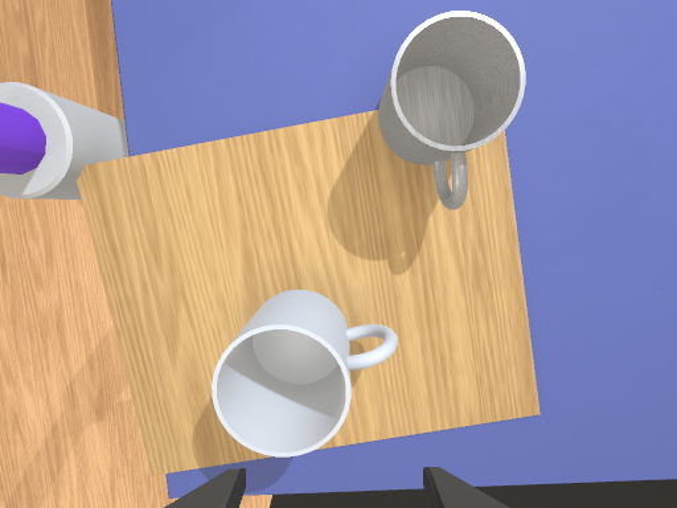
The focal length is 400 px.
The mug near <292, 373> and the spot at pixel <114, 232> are 8 in apart.
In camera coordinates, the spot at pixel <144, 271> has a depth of 14 in.
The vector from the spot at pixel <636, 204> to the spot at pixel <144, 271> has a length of 17 in.
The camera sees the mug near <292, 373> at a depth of 14 in.
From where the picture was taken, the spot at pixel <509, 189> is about 13 in away.
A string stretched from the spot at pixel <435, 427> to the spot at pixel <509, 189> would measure 9 in.
